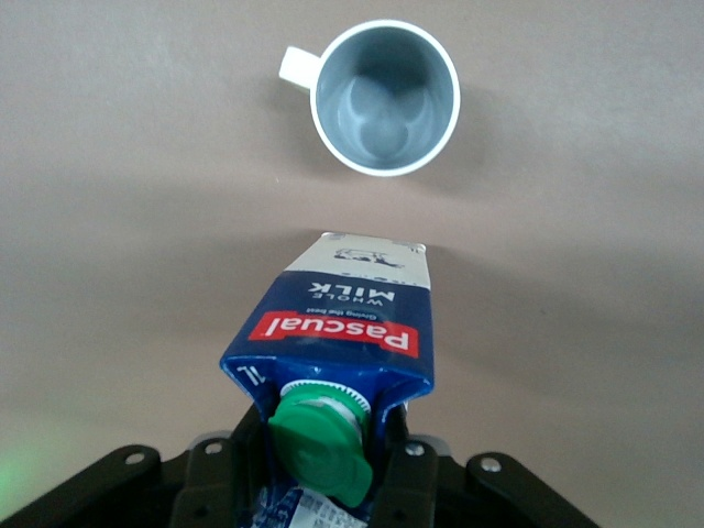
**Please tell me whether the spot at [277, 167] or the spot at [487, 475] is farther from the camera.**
Ranking the spot at [277, 167] and the spot at [487, 475] by depth, the farther comes out as the spot at [277, 167].

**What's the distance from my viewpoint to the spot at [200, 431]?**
The depth of the spot at [200, 431] is 42.0 cm.

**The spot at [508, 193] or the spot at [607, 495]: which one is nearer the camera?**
Looking at the spot at [508, 193] and the spot at [607, 495], what sits nearer the lens is the spot at [508, 193].

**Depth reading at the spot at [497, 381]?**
The spot at [497, 381] sits 37.8 cm from the camera.

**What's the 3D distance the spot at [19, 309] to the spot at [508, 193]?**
Going straight from the spot at [19, 309] to the spot at [508, 193] covers 45.5 cm.

